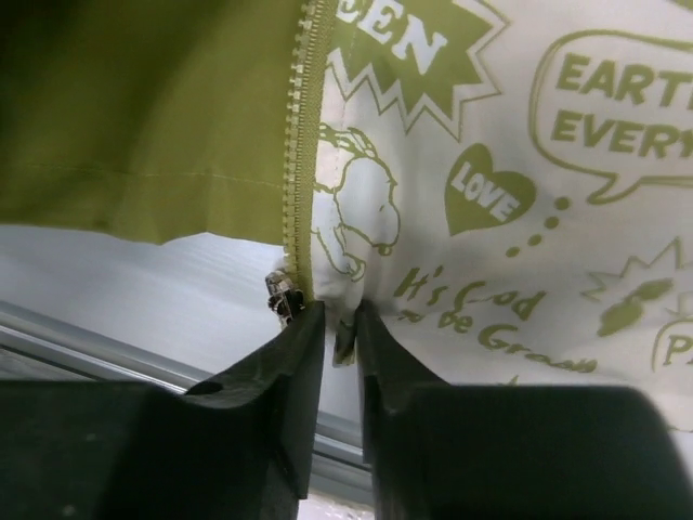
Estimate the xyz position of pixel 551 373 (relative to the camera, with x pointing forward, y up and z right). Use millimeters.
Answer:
(148, -41, 69)

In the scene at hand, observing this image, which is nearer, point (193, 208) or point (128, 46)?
point (128, 46)

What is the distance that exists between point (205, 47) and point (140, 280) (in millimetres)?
82

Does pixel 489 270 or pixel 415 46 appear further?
pixel 489 270

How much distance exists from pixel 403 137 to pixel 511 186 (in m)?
0.03

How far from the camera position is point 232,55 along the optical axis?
0.378 ft

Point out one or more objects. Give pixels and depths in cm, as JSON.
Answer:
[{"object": "metal zipper slider", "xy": [283, 296], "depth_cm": 13.9}]

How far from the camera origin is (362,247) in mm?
131

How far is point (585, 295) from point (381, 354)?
0.260ft

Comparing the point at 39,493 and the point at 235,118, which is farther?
the point at 235,118

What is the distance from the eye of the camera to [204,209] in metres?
0.14

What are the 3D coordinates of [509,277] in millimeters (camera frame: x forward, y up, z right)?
(133, -7, 48)

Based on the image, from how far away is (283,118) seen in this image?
0.394ft

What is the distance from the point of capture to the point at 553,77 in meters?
0.11

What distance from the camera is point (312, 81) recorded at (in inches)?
4.49

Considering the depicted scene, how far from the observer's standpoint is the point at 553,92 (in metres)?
0.11

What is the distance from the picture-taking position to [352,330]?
0.478ft
